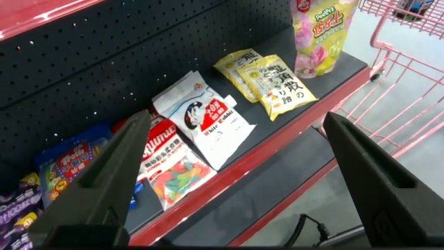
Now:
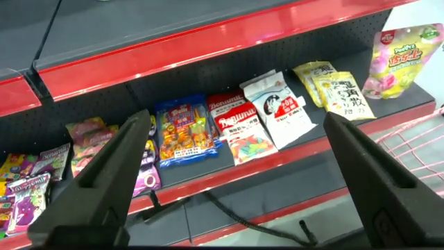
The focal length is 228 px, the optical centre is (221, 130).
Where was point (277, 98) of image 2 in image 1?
[200, 105]
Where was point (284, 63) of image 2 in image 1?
[200, 61]
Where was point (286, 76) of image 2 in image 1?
[205, 75]
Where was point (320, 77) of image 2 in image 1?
[246, 67]
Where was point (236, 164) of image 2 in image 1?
[165, 208]
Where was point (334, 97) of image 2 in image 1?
[267, 87]
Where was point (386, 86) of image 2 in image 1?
[317, 61]
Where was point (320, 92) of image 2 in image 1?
[250, 85]
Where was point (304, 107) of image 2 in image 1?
[235, 107]
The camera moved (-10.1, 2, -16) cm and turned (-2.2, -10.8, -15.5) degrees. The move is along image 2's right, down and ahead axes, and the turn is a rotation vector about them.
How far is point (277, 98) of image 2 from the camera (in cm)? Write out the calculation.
Match in image 1: (200, 105)
Lens distortion: small
With the camera's turn undone = (200, 105) rotated by (2.2, 10.8, 15.5) degrees = (251, 97)
Shift in x = 251 − 277 = -26 px
Pixels from centre = 251 − 221 = 30 px
Depth = (focal length × move right − pixels from centre × move ahead) / shift = (228 × (-10.1) − 30 × (-16)) / (-26) = (-2302.8 − (-480)) / (-26) = -1822.8 / (-26) = 70.1 cm
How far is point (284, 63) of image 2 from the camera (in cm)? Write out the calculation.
Match in image 1: (200, 61)
Lens distortion: small
With the camera's turn undone = (200, 61) rotated by (2.2, 10.8, 15.5) degrees = (263, 53)
Shift in x = 263 − 284 = -21 px
Pixels from centre = 263 − 221 = 42 px
Depth = (focal length × move right − pixels from centre × move ahead) / shift = (228 × (-10.1) − 42 × (-16)) / (-21) = (-2302.8 − (-672)) / (-21) = -1630.8 / (-21) = 77.7 cm
